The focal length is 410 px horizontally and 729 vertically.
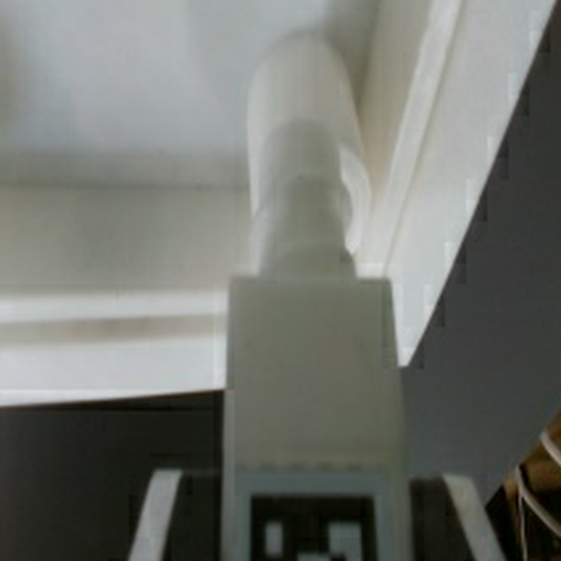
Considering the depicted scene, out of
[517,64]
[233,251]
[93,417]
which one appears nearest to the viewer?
[517,64]

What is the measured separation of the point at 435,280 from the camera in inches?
5.21

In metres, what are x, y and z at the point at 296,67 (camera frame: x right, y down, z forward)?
(0.004, -0.031, 0.106)

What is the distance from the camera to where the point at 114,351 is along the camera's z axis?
12.3cm

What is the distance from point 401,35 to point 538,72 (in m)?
0.068

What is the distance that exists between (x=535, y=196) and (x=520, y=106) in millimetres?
33

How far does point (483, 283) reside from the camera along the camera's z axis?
18.8 cm

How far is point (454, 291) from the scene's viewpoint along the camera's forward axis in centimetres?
18.8

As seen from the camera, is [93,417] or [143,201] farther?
[93,417]

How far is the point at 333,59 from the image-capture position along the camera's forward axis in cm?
11.0

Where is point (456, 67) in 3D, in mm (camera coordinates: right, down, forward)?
(40, -27, 95)

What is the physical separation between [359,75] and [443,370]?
0.444 feet

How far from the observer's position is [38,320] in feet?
0.372

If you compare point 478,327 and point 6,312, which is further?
point 478,327

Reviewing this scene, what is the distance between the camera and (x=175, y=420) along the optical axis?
213 mm

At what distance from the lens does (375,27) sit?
0.363ft

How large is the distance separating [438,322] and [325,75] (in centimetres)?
12.0

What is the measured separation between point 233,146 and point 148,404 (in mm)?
109

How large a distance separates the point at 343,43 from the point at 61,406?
160mm

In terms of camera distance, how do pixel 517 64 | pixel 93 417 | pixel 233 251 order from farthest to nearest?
pixel 93 417 > pixel 233 251 > pixel 517 64

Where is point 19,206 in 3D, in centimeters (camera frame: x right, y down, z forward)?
(-7.4, -1.2, 11.9)

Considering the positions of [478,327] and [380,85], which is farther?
[478,327]

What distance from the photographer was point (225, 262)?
0.393ft
